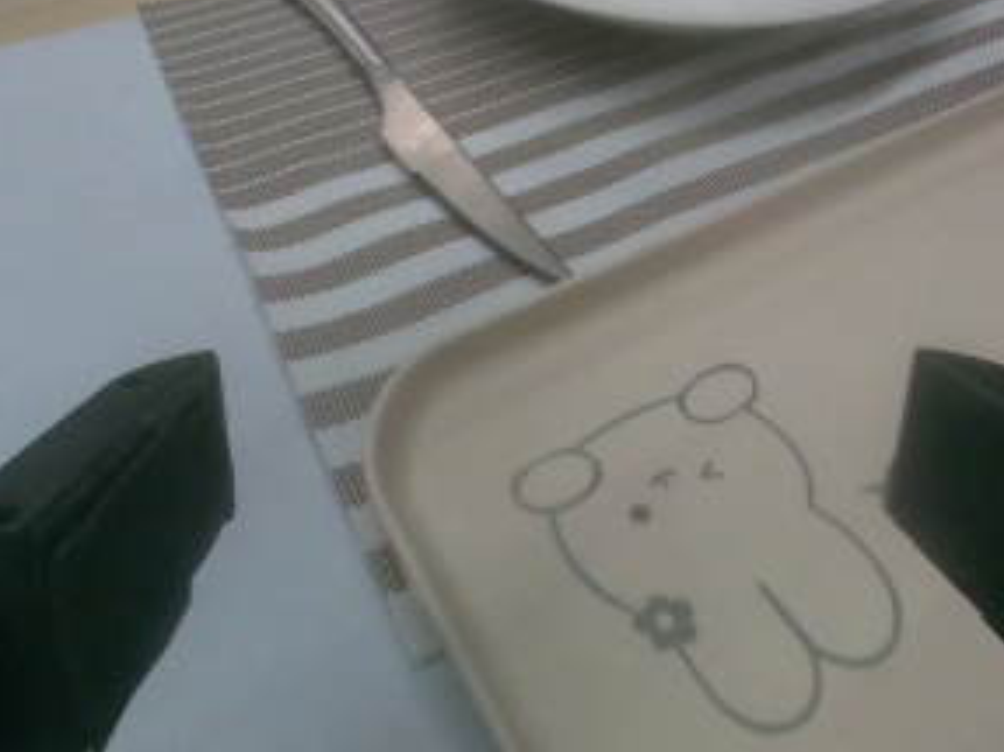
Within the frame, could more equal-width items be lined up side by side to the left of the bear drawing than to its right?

Yes

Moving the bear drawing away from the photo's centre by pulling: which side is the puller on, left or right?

Right

